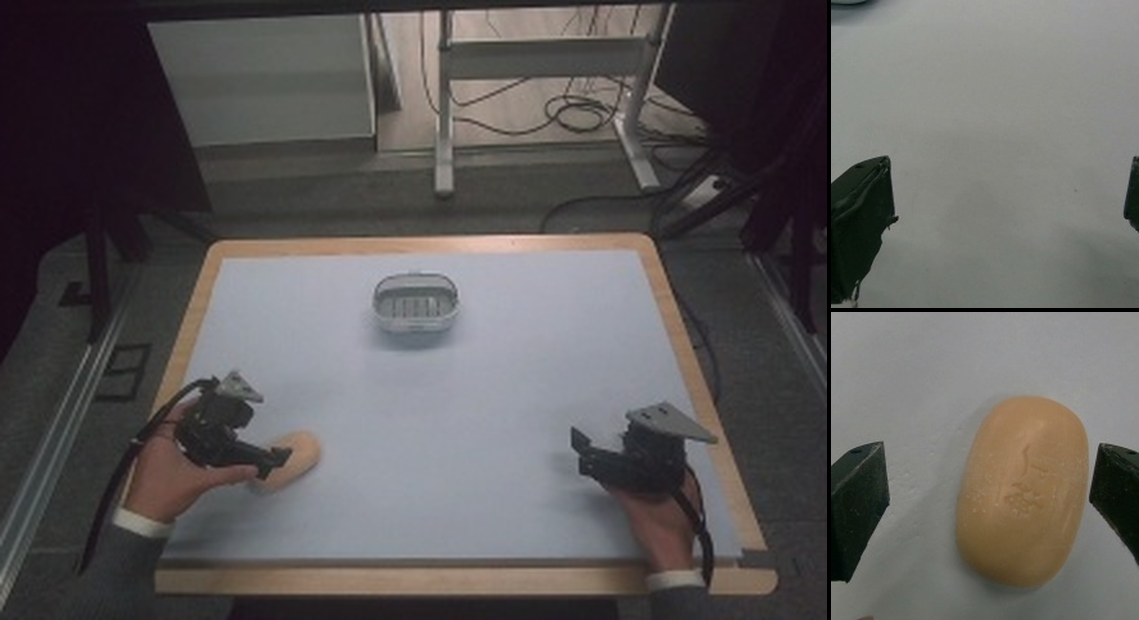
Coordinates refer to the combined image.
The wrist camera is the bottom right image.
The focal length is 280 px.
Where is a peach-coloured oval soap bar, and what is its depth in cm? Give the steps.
Location: (1024, 499)
Endpoints: (1001, 581), (1046, 398)
Size in the image = sqrt((1046 - 1001)^2 + (581 - 398)^2) = 188 px
Actual size: about 9.0 cm
Distance from the camera = focal length * actual size / size in the image = 280 * 9.0 / 188 = 13.4 cm
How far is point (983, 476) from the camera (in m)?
0.127
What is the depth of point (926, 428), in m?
0.156
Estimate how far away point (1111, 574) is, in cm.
14.3
